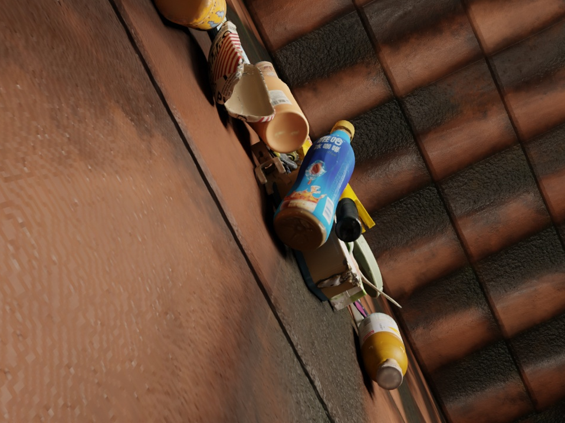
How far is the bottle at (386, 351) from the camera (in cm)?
83.2
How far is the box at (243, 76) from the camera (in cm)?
65.9
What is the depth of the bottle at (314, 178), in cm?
66.8
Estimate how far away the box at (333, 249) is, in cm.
72.1
